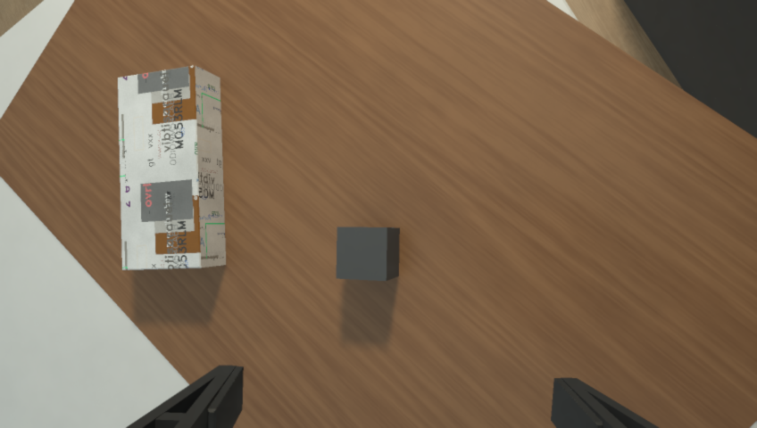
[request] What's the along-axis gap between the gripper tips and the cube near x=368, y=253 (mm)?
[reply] about 220 millimeters
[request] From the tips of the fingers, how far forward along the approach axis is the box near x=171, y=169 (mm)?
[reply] about 275 millimeters
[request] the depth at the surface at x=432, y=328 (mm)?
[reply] about 360 millimeters
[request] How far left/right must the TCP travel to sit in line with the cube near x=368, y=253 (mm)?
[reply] left by 6 millimeters
